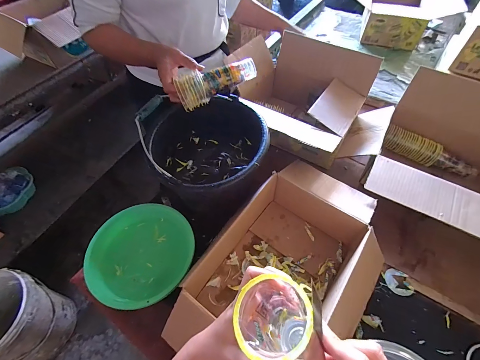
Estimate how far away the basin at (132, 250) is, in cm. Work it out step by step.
Endpoints: (84, 257), (193, 256)
True size ≈ 25.0 cm
Apparent size = √((193 − 84)² + (257 − 256)²) = 109 px
Focal length ≈ 250 px
Depth = focal length × true size / apparent size = 250 × 25.0 / 109 = 57.3 cm
